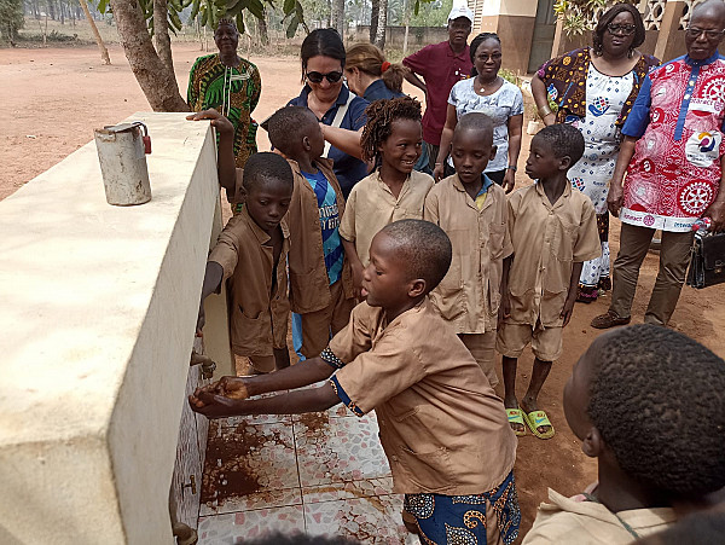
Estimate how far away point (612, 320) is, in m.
4.07
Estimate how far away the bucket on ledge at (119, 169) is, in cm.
129.8
